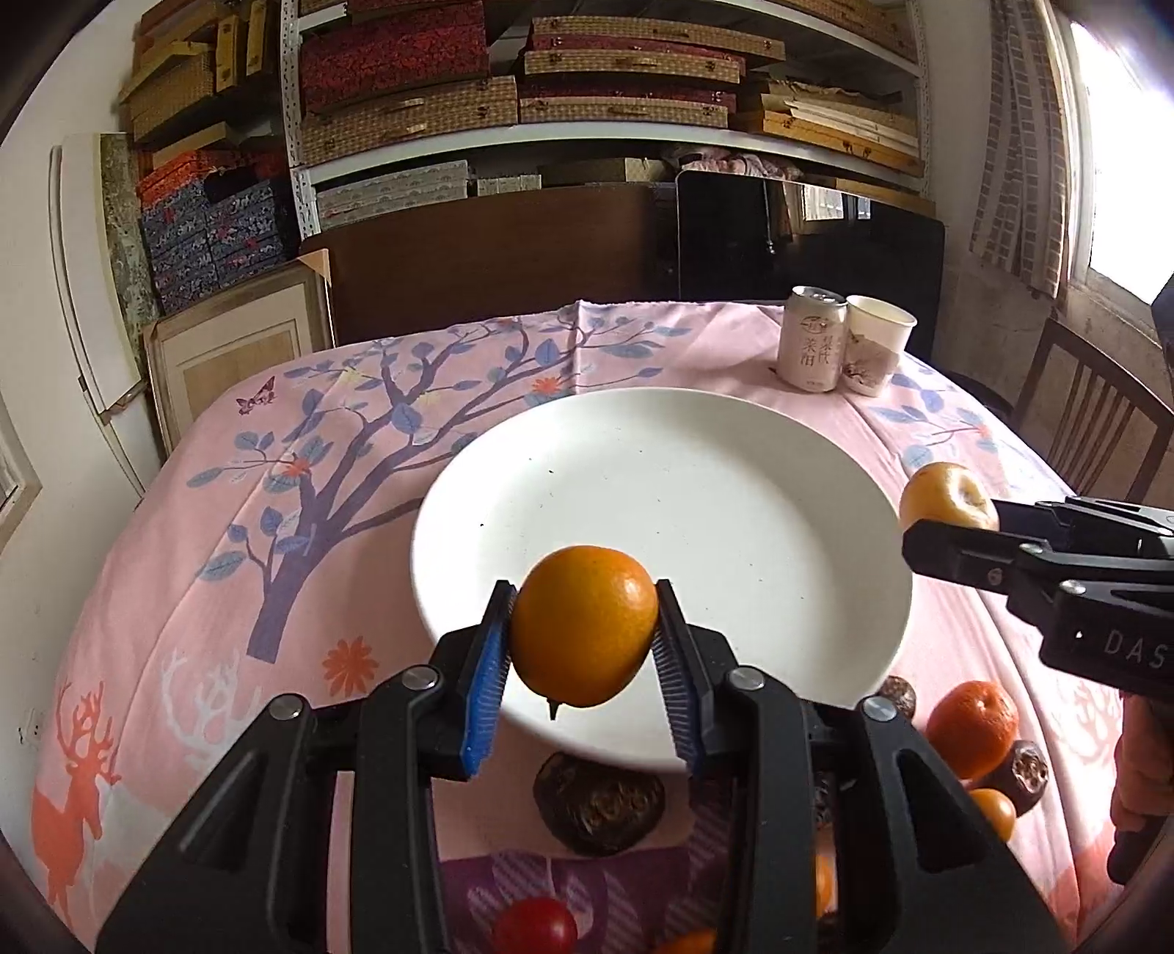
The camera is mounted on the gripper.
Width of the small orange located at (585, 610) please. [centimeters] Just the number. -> 3.3
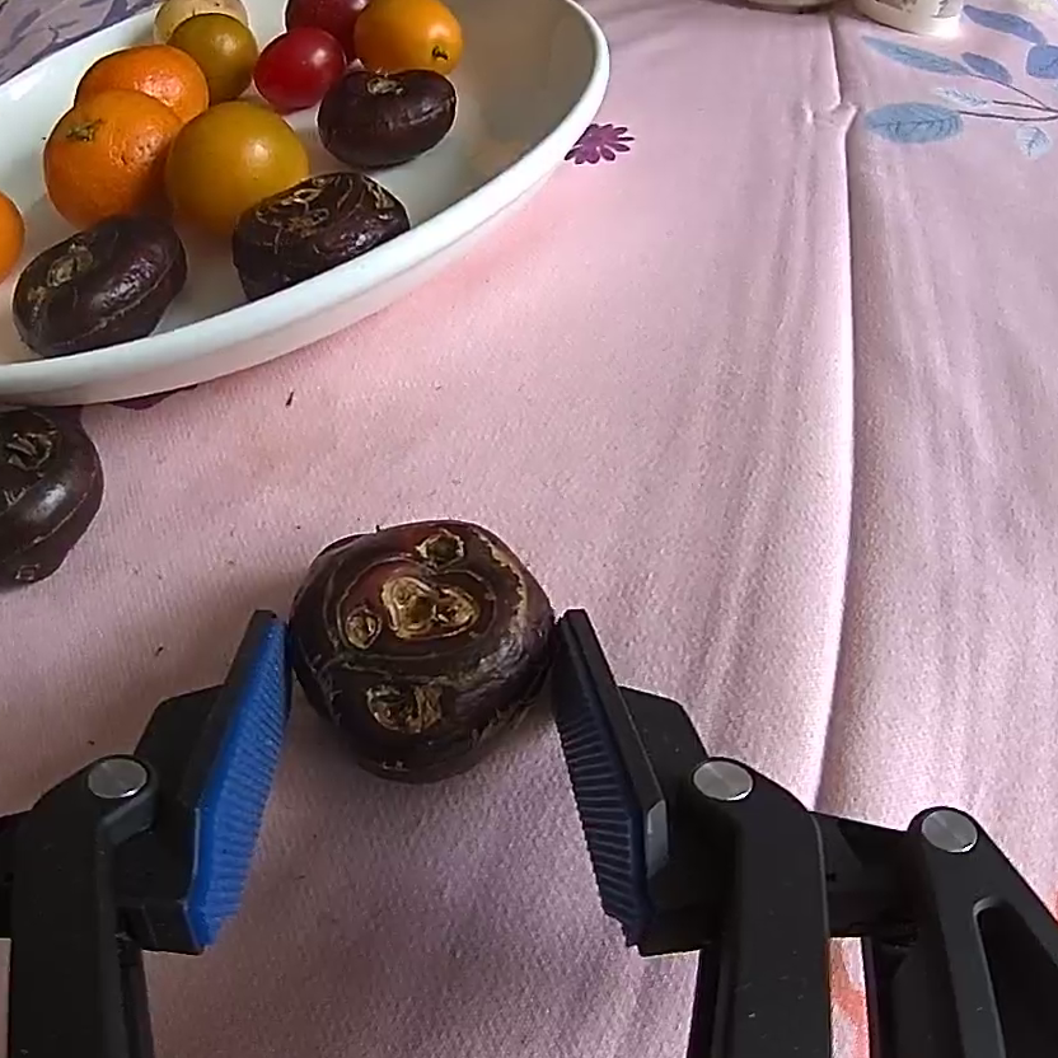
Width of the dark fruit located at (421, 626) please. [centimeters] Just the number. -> 3.9
